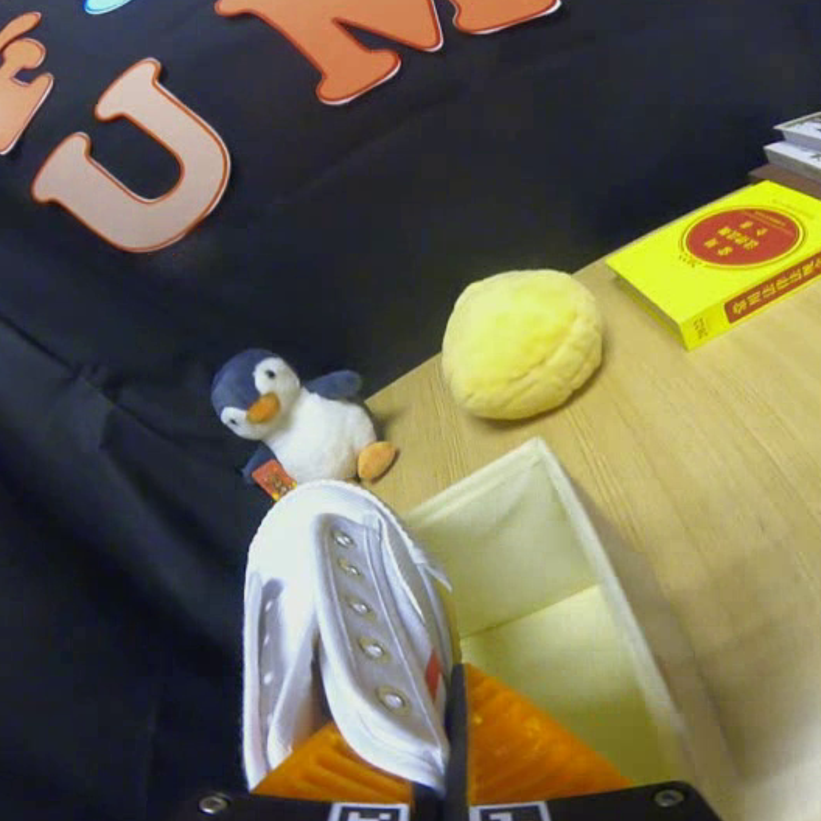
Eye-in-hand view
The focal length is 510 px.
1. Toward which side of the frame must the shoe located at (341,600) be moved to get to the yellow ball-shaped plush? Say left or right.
right
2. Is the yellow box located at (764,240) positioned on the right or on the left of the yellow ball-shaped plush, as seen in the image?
right
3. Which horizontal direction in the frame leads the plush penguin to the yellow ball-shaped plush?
right
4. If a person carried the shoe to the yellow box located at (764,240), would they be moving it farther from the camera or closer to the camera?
farther
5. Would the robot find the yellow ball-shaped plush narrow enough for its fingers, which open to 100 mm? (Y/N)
N
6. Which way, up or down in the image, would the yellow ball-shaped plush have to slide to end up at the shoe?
down
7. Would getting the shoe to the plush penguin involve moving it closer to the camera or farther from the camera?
farther
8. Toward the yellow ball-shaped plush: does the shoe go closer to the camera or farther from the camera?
farther
